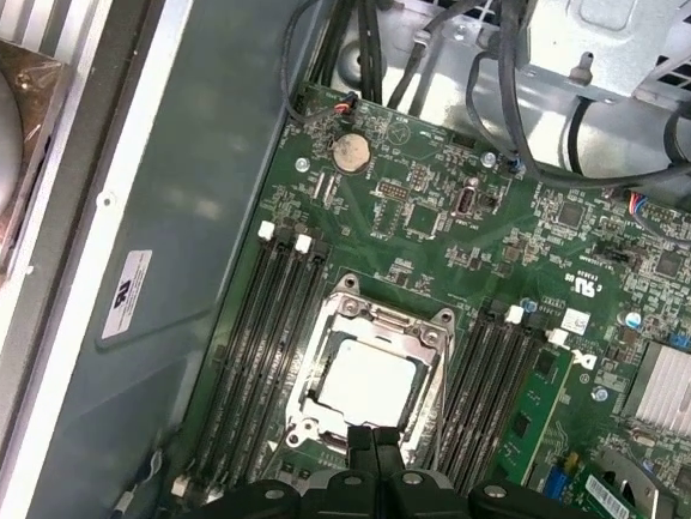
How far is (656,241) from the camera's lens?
0.252 m

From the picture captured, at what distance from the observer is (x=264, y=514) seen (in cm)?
9.9

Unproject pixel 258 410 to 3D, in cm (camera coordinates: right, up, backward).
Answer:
(-4.9, -8.5, -26.7)

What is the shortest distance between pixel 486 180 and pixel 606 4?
0.330 feet

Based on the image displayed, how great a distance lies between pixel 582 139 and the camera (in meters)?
0.265

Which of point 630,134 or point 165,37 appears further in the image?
point 630,134

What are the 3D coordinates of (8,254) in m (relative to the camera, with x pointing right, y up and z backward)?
(-0.211, 0.003, -0.295)

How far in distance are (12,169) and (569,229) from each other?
0.324 meters

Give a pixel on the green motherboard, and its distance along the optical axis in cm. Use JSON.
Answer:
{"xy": [492, 270], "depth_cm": 25.8}

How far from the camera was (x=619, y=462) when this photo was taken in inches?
8.62

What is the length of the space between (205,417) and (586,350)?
0.214 meters

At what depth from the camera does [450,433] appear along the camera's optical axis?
0.852ft

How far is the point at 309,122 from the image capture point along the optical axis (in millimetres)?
261

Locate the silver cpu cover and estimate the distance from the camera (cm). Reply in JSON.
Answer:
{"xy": [380, 319], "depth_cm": 25.6}

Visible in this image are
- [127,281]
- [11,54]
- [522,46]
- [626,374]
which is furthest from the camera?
[11,54]

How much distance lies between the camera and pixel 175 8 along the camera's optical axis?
0.114 metres

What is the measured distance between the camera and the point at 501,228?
257 mm

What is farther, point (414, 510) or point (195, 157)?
point (195, 157)

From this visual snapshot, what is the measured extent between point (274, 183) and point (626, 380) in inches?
8.67
